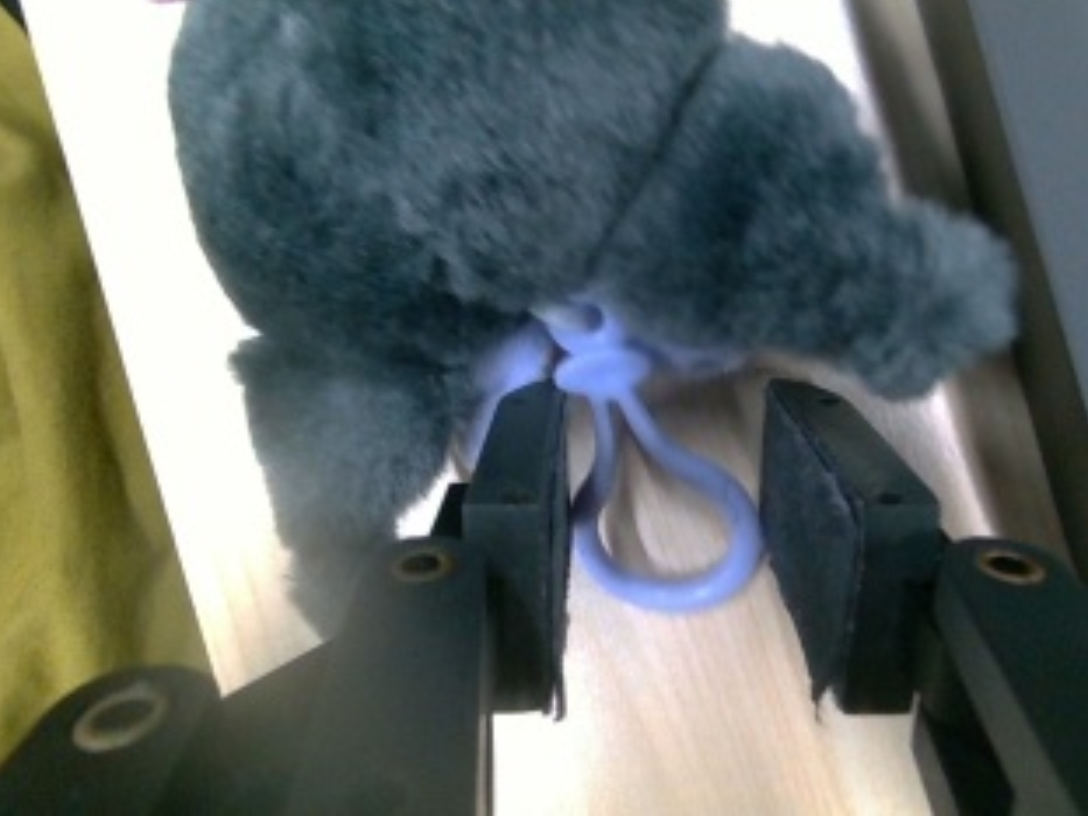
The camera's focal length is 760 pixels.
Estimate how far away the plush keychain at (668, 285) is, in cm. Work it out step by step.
True span ≈ 7.8 cm
Endpoints: (234, 298), (1014, 276)
Apparent span = √((1014 − 234)² + (298 − 276)²) = 780 px
Depth = focal length × true span / apparent span = 760 × 7.8 / 780 = 7.6 cm
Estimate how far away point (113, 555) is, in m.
0.199
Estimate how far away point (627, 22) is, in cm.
7.2
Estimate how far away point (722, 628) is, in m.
0.119
